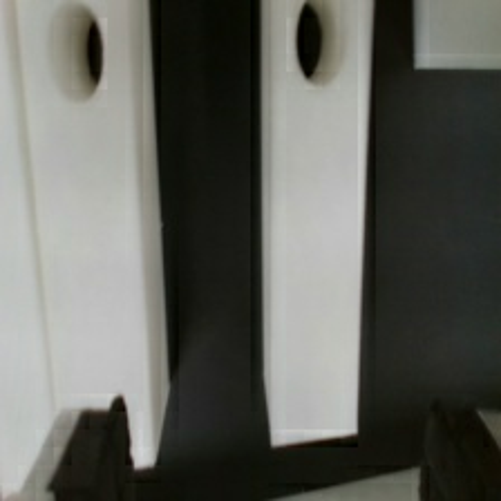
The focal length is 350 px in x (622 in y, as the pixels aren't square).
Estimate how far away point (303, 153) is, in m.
0.11
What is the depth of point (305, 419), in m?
0.12
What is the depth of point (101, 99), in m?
0.10
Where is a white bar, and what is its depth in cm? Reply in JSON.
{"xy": [316, 130], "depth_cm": 10.9}
